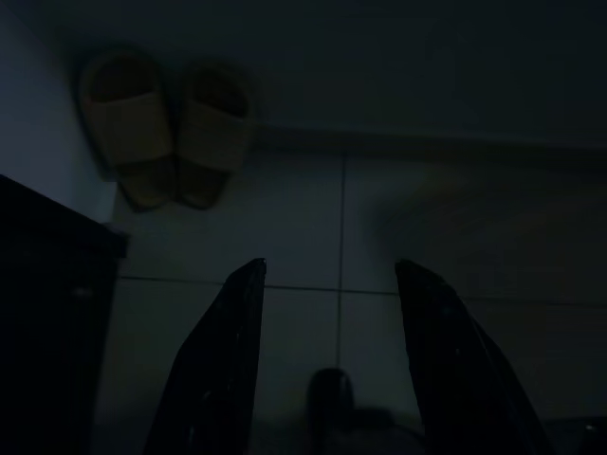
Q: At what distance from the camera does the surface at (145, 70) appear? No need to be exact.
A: Somewhere near 53 centimetres.
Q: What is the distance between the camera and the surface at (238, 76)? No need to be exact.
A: About 55 centimetres from the camera.
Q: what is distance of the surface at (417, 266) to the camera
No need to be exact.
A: Estimated at 10 centimetres.
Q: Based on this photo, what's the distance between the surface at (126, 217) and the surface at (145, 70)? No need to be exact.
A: ~26 centimetres
